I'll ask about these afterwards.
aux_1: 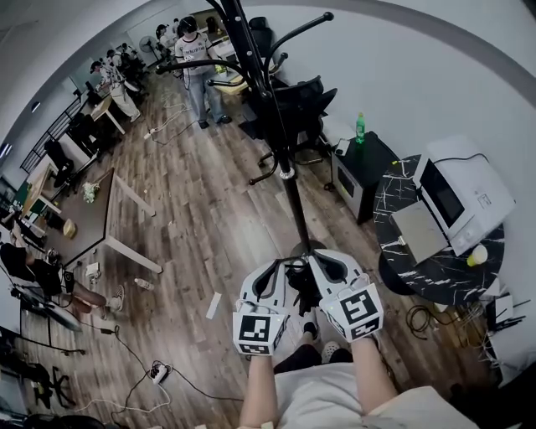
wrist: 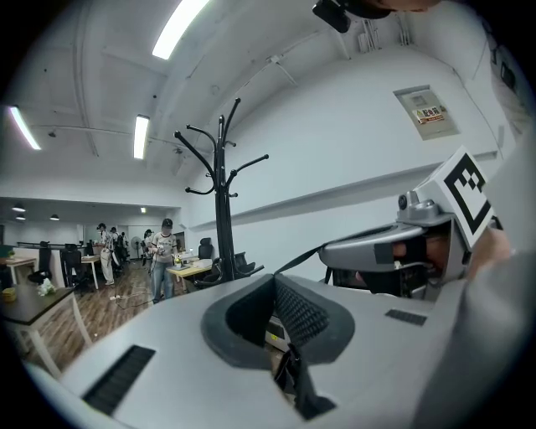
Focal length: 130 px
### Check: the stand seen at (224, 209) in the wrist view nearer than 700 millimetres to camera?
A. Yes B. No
A

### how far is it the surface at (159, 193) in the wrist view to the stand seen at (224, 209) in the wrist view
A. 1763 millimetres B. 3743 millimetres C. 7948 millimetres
B

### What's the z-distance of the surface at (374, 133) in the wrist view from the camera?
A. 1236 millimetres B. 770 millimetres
B

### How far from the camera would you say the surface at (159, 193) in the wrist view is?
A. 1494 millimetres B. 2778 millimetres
B

